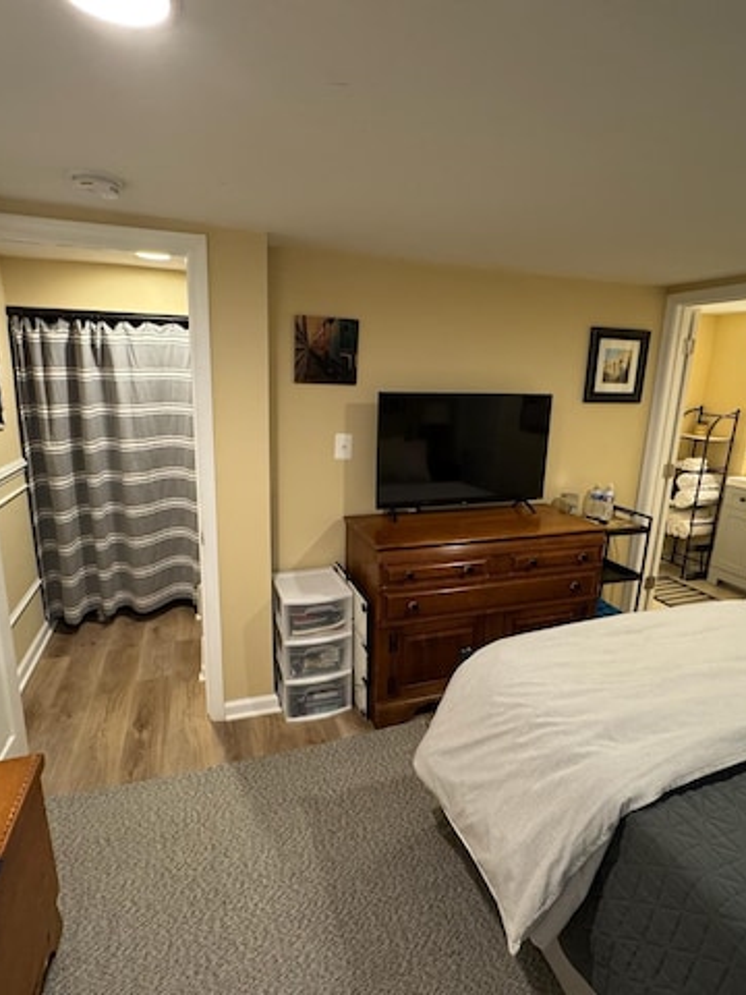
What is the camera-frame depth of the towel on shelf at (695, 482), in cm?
420.7
